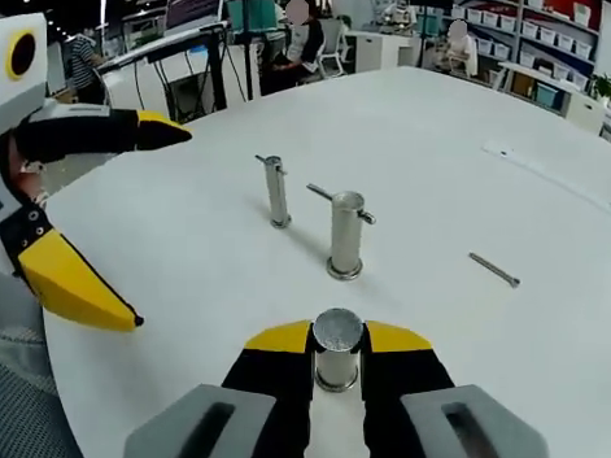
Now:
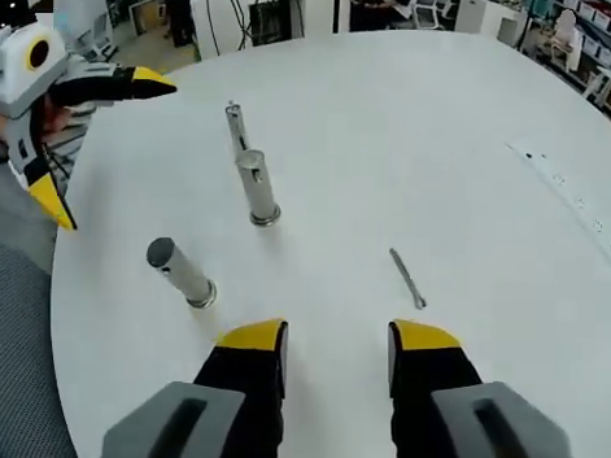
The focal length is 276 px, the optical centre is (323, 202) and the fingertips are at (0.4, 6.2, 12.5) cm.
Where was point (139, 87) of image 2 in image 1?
[145, 134]
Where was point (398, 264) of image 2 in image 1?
[481, 261]
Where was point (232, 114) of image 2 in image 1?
[274, 166]
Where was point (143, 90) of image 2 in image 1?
[149, 138]
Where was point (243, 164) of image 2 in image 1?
[344, 206]
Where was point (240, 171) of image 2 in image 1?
[335, 217]
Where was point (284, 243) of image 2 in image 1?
[379, 286]
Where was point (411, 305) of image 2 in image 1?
[509, 287]
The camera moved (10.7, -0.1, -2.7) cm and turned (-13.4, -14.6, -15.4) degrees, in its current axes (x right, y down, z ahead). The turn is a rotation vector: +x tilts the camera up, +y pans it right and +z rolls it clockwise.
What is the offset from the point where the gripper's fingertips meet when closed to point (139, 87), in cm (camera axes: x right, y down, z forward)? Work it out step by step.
Same point in image 1: (145, 134)
Lens distortion: too large to triangulate
Depth by eye ≈ 19.7 cm
Right of the camera ≈ -17.0 cm
Down from the camera ≈ -10.6 cm
From the fingertips = (right, down, depth) - fingertips = (-17.0, -10.6, 19.7) - (0.4, 6.2, 12.5) = (-17.4, -16.8, 7.2) cm
Would closing now pinch that exact spot? no
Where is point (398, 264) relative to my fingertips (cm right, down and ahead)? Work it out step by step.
Same point in image 1: (481, 261)
Lens distortion: too large to triangulate
Depth by eye ≈ 19.9 cm
Right of the camera ≈ 5.7 cm
Down from the camera ≈ 4.6 cm
From the fingertips = (right, down, depth) - fingertips = (5.7, 4.6, 19.9) - (0.4, 6.2, 12.5) = (5.3, -1.6, 7.4) cm
Would closing now pinch that exact spot? no
